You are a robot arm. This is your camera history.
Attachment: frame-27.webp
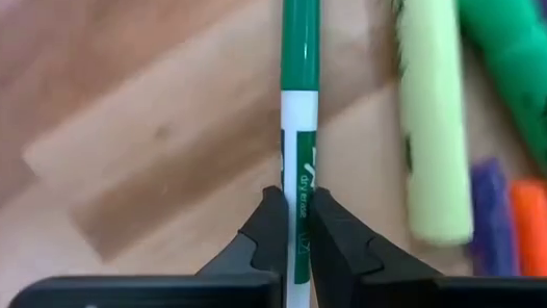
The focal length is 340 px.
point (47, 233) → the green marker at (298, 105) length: 8.4 centimetres.
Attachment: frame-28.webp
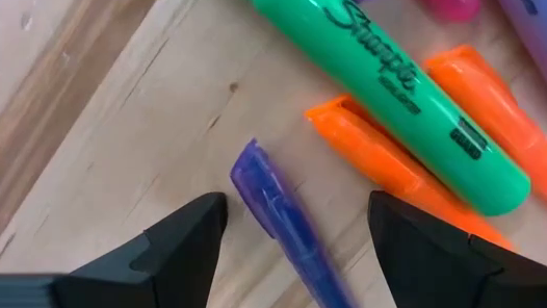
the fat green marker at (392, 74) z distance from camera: 7.5 centimetres.
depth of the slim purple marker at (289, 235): 9.1 centimetres.
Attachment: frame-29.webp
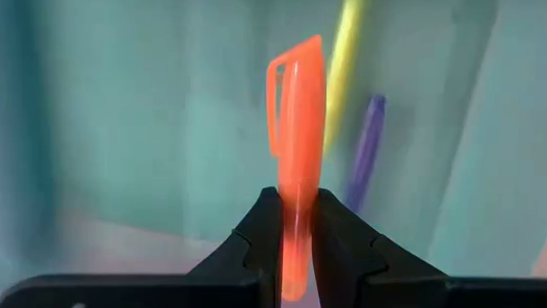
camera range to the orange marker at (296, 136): 8.7 centimetres.
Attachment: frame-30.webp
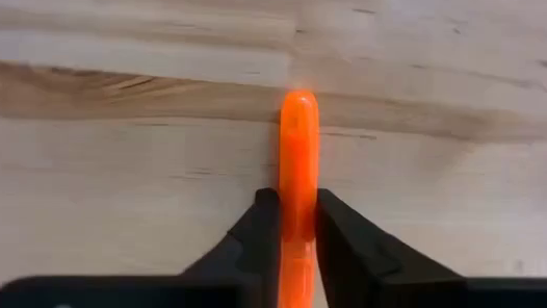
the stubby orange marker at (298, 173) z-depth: 9.7 centimetres.
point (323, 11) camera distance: 8.4 centimetres.
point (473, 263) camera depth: 13.1 centimetres.
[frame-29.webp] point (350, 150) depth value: 18.1 centimetres.
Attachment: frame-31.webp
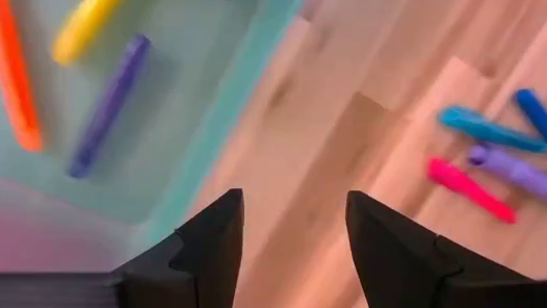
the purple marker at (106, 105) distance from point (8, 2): 6.5 centimetres.
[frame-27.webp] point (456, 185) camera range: 9.8 centimetres.
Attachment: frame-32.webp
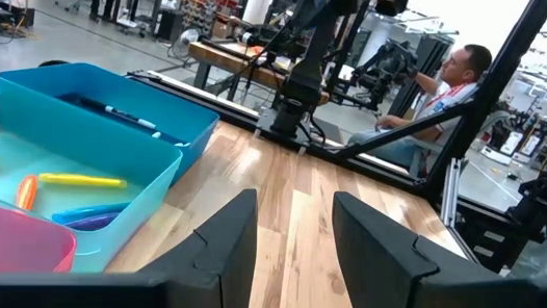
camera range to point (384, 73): 285.9 centimetres.
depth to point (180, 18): 448.8 centimetres.
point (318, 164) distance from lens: 72.7 centimetres.
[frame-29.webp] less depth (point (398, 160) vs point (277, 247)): Point (277, 247).
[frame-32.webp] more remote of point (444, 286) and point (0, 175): Point (0, 175).
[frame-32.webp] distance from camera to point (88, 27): 439.5 centimetres.
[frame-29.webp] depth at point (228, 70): 17.9 centimetres.
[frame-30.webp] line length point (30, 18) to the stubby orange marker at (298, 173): 7.8 centimetres.
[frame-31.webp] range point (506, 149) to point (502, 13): 8.7 centimetres.
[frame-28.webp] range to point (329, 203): 9.3 centimetres.
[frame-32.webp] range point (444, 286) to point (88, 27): 527.8 centimetres.
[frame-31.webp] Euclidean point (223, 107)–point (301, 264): 11.8 centimetres.
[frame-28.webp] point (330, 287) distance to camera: 9.6 centimetres.
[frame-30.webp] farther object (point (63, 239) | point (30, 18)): Point (63, 239).
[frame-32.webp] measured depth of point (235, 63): 161.6 centimetres.
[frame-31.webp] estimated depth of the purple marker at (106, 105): 17.8 centimetres.
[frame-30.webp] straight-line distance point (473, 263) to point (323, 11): 11.3 centimetres.
